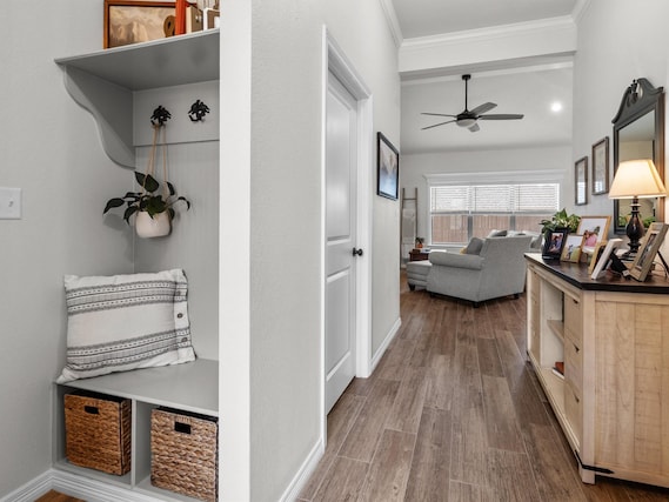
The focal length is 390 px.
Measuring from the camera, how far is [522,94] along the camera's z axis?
230 inches

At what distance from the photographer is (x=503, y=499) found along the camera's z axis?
1.48 m

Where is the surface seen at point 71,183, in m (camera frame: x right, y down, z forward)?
(-1.02, -0.26, 1.55)

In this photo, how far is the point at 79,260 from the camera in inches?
63.0

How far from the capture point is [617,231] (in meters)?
2.41

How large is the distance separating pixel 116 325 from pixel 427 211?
307 inches

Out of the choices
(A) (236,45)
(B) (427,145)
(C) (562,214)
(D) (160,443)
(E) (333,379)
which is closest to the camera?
(A) (236,45)

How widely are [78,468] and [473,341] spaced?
2.97 meters

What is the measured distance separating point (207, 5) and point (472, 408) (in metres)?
2.31

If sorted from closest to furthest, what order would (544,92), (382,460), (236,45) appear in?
(236,45) → (382,460) → (544,92)

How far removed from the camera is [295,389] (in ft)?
5.01

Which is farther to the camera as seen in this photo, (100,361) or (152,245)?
(152,245)

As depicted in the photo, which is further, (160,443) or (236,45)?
(160,443)

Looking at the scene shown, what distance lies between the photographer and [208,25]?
1.40 m

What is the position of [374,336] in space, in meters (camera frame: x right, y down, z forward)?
(0.30, 0.64, 2.91)

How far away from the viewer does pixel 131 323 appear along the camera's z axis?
1599 mm

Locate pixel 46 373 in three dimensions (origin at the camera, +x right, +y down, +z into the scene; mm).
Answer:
(-1061, 451, 1481)

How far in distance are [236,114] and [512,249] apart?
4674 millimetres

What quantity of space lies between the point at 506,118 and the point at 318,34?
13.6 feet

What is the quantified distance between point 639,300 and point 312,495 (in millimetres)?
1472

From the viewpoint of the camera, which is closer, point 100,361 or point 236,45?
point 236,45

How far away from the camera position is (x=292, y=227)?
57.8 inches
